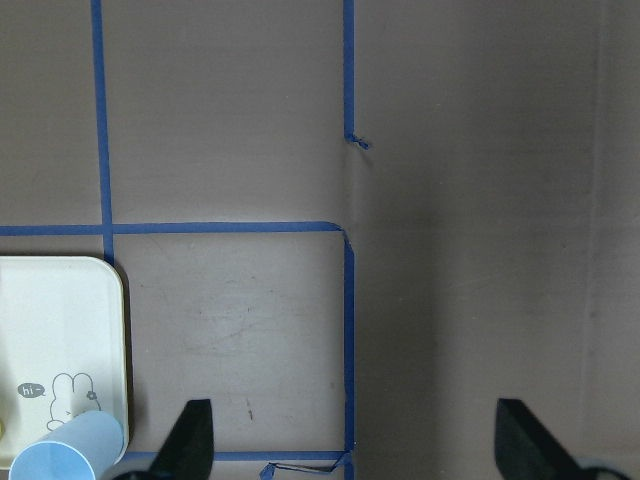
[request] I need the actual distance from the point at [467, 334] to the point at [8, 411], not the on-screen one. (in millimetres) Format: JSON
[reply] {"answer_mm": 482}
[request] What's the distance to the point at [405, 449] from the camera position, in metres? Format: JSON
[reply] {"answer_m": 0.481}
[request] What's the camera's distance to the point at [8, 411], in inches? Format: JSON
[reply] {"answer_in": 19.0}
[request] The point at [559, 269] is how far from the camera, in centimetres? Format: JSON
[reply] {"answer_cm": 46.0}
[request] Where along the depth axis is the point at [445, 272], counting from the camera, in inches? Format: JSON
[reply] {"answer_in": 18.2}
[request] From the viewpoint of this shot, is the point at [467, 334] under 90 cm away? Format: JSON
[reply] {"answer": true}
